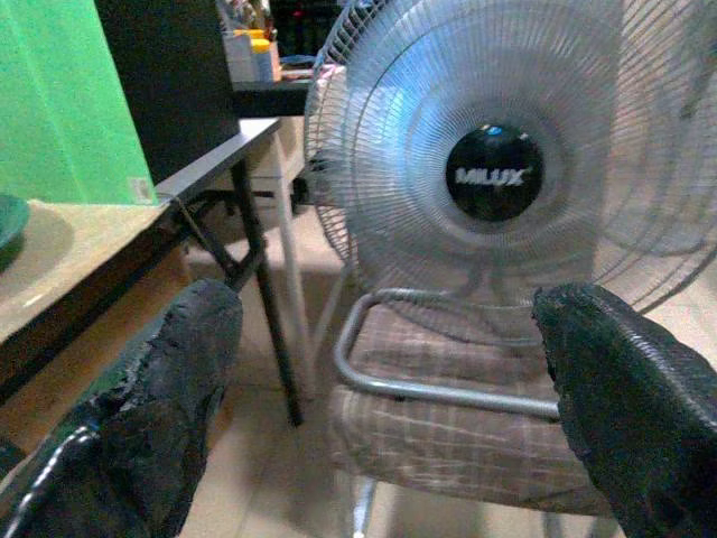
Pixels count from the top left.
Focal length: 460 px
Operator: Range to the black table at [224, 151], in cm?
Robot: 63.4cm.
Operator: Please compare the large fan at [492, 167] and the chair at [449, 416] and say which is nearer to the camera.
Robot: It's the large fan.
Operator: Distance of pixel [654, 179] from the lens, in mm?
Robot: 370mm or so.
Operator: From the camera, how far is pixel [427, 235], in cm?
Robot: Depth: 45.9cm.
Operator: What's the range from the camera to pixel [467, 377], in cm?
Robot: Pixel [467, 377] sits about 56.9cm away.
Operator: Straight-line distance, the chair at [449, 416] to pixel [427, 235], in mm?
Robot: I get 222mm.
